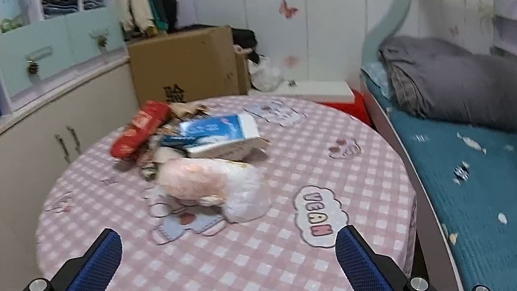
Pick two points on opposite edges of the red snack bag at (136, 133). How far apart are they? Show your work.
Actual size ≈ 12.0 cm
Edge pixels: (114, 158), (165, 102)
Size in the image = √((165 - 114)² + (158 - 102)²) = 76 px
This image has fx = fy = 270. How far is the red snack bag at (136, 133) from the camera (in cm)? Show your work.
Distance = focal length · actual size / size in the image = 270 · 12.0 / 76 = 42.6 cm
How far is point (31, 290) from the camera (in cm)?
6.1
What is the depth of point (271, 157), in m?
0.387
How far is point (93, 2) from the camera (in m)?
1.055
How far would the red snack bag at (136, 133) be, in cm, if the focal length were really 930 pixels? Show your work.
Distance = focal length · actual size / size in the image = 930 · 12.0 / 76 = 146.8 cm
